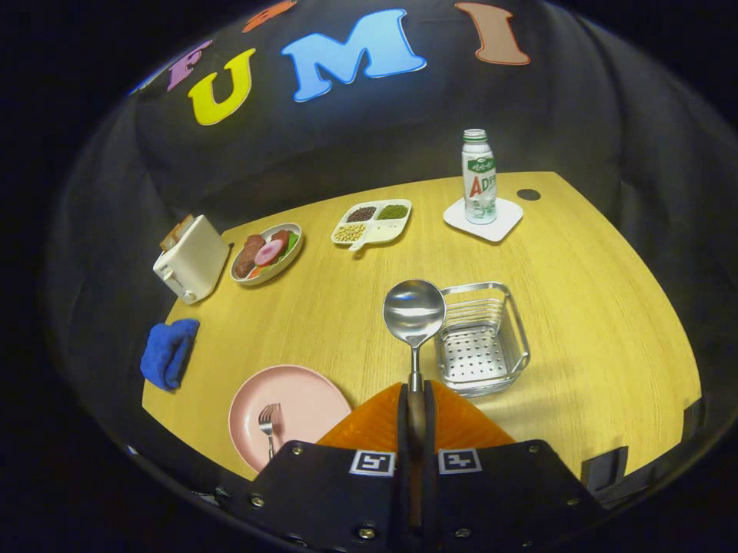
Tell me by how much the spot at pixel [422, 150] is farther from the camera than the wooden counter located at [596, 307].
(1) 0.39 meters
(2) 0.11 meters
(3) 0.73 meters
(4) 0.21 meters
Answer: (1)
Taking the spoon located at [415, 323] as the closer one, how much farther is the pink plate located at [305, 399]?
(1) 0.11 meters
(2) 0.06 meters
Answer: (1)
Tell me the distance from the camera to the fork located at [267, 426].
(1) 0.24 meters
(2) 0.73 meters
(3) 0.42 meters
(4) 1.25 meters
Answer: (1)
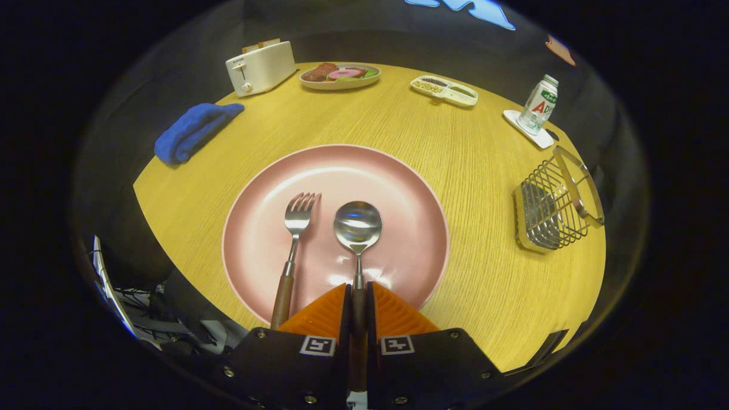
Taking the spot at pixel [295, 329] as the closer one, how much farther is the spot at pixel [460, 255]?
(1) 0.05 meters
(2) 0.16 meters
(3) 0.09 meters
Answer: (3)
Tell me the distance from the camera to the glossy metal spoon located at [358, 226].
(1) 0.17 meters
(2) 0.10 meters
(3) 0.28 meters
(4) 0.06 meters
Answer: (1)
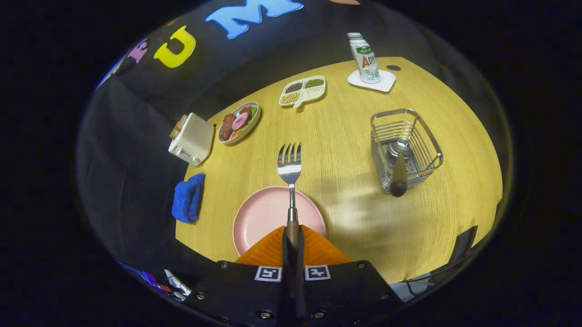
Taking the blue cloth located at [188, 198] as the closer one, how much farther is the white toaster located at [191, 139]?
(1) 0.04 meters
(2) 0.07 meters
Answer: (2)
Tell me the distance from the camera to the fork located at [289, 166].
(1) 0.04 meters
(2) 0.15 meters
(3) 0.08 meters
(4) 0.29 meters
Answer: (2)
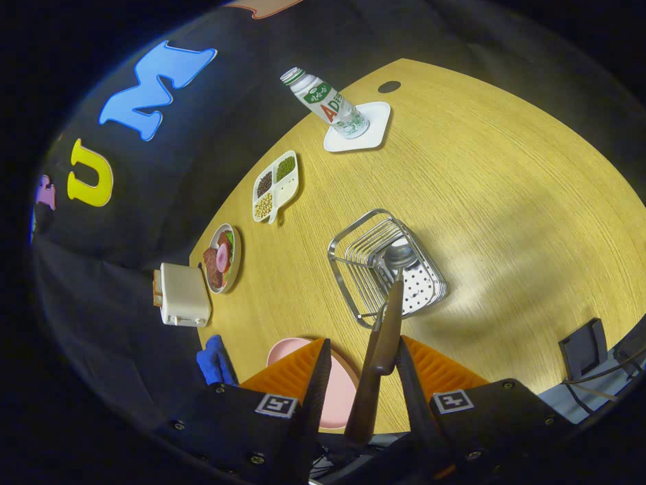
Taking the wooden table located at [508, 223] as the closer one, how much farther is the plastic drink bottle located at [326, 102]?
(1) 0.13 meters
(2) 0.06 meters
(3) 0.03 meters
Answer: (1)
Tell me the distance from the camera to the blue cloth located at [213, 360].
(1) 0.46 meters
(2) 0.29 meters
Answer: (1)
